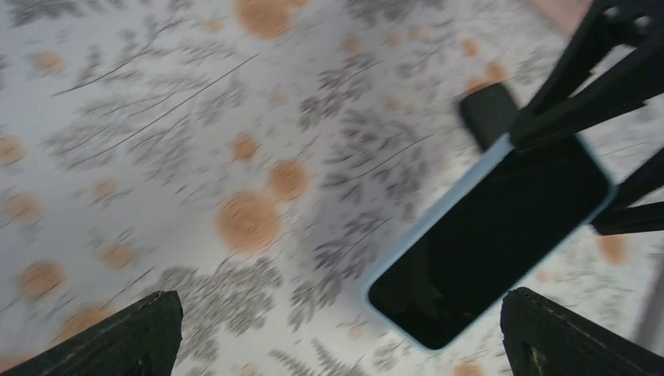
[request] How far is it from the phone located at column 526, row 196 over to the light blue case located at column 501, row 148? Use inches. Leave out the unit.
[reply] 1.2
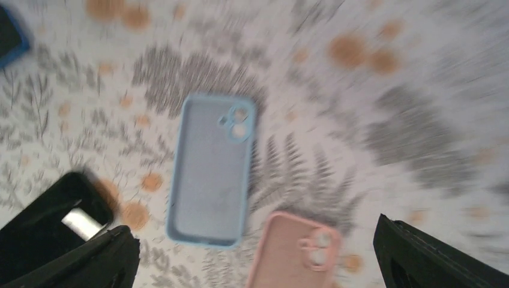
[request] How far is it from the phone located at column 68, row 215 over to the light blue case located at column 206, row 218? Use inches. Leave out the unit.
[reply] 5.5
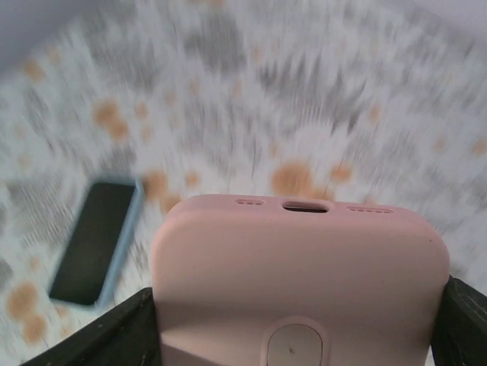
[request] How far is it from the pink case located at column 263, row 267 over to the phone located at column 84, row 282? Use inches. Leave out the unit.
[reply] 14.5
